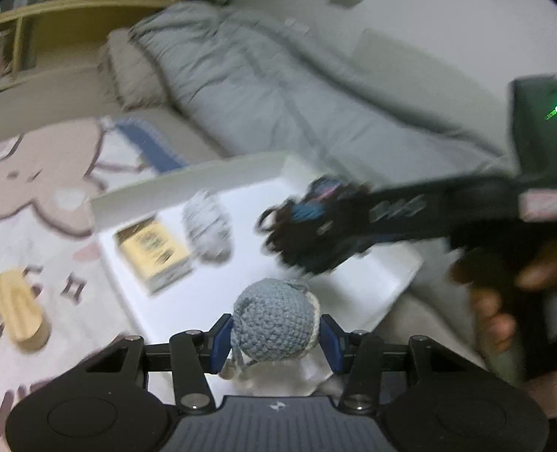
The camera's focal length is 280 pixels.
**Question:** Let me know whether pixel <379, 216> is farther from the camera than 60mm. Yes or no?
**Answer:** Yes

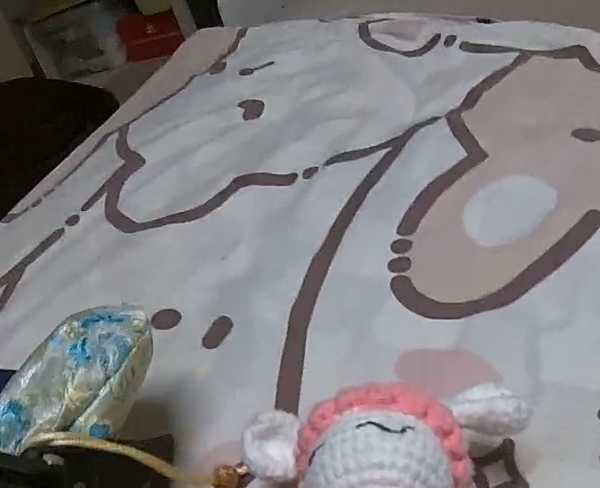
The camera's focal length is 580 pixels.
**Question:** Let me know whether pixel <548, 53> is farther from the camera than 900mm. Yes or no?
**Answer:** No

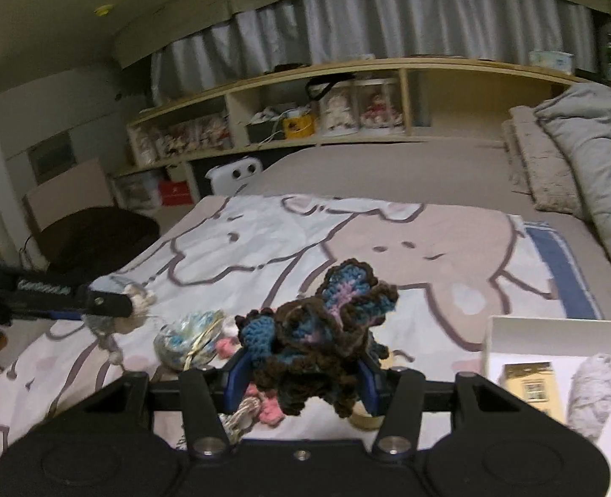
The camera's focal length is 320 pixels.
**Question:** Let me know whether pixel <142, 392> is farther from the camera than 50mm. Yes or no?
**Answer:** Yes

